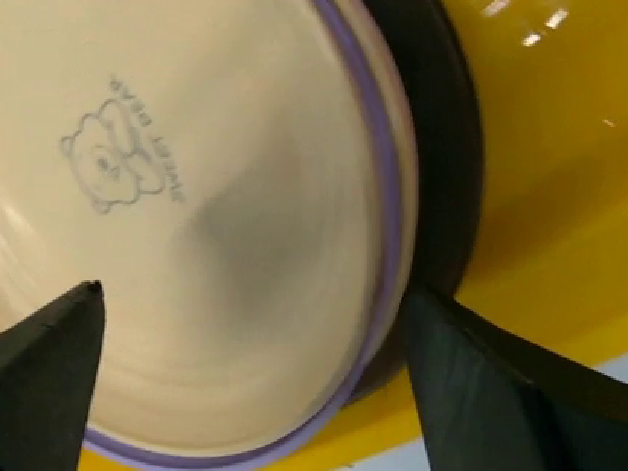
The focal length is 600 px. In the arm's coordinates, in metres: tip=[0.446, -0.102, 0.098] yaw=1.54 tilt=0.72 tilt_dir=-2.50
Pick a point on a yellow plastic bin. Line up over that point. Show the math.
Yellow plastic bin: pixel (589, 93)
Where the gripper would land: (301, 254)
Gap right in the picture ≈ 0.068 m
Gap up in the picture ≈ 0.041 m
Picture right, in the arm's axes = (cos(yaw), sin(yaw)) = (cos(1.54), sin(1.54)) = (0.031, 1.000)
Picture up, in the arm's axes = (-sin(yaw), cos(yaw)) = (-1.000, 0.031)
Move = gap right × picture right + gap up × picture up = 0.068 × (0.031, 1.000) + 0.041 × (-1.000, 0.031) = (-0.039, 0.069) m
Goal = tip + move = (0.446, -0.102) + (-0.039, 0.069) = (0.407, -0.033) m
Distance to move = √((-0.039)² + 0.069²) = 0.079 m
Lined up already (within 0.02 m)? 0.079 ≥ 0.02, so no
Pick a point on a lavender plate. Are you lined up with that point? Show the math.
Lavender plate: pixel (389, 200)
Where the gripper would land: (301, 254)
Gap right in the picture ≈ 0.025 m
Gap up in the picture ≈ 0.020 m
Picture right, in the arm's axes = (cos(yaw), sin(yaw)) = (cos(1.54), sin(1.54)) = (0.031, 1.000)
Picture up, in the arm's axes = (-sin(yaw), cos(yaw)) = (-1.000, 0.031)
Move = gap right × picture right + gap up × picture up = 0.025 × (0.031, 1.000) + 0.020 × (-1.000, 0.031) = (-0.019, 0.026) m
Goal = tip + move = (0.446, -0.102) + (-0.019, 0.026) = (0.427, -0.076) m
Distance to move = √((-0.019)² + 0.026²) = 0.032 m
Lined up (within 0.02 m)? 0.032 ≥ 0.02, so no
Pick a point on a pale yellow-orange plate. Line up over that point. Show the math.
Pale yellow-orange plate: pixel (131, 154)
Where the gripper would land: (301, 254)
Gap right in the picture ≈ -0.062 m
Gap up in the picture ≈ 0.022 m
Picture right, in the arm's axes = (cos(yaw), sin(yaw)) = (cos(1.54), sin(1.54)) = (0.031, 1.000)
Picture up, in the arm's axes = (-sin(yaw), cos(yaw)) = (-1.000, 0.031)
Move = gap right × picture right + gap up × picture up = -0.062 × (0.031, 1.000) + 0.022 × (-1.000, 0.031) = (-0.024, -0.061) m
Goal = tip + move = (0.446, -0.102) + (-0.024, -0.061) = (0.422, -0.163) m
Distance to move = √((-0.024)² + (-0.061)²) = 0.066 m
Lined up already (within 0.02 m)? 0.066 ≥ 0.02, so no
